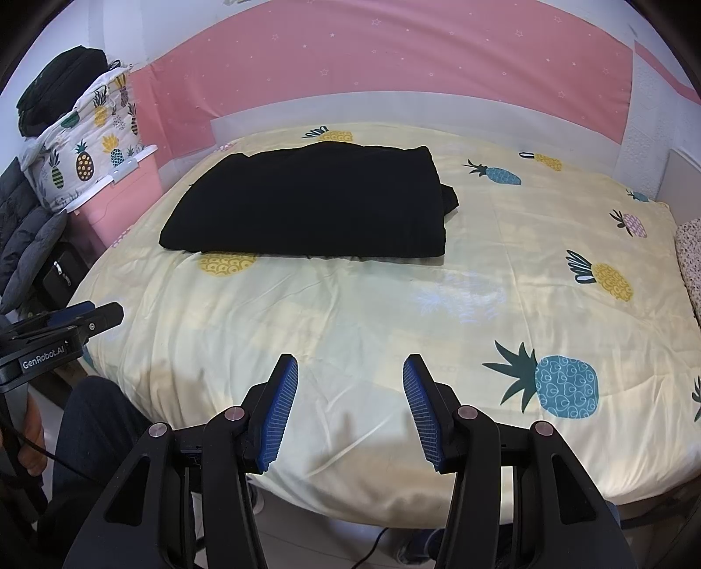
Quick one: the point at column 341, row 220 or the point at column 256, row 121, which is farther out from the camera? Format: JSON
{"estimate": "point at column 256, row 121"}
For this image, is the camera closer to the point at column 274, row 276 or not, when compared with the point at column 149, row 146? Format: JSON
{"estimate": true}
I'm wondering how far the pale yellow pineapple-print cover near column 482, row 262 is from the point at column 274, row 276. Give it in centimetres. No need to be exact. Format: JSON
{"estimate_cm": 32}
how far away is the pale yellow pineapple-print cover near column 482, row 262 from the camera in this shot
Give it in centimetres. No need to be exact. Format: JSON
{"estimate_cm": 39}
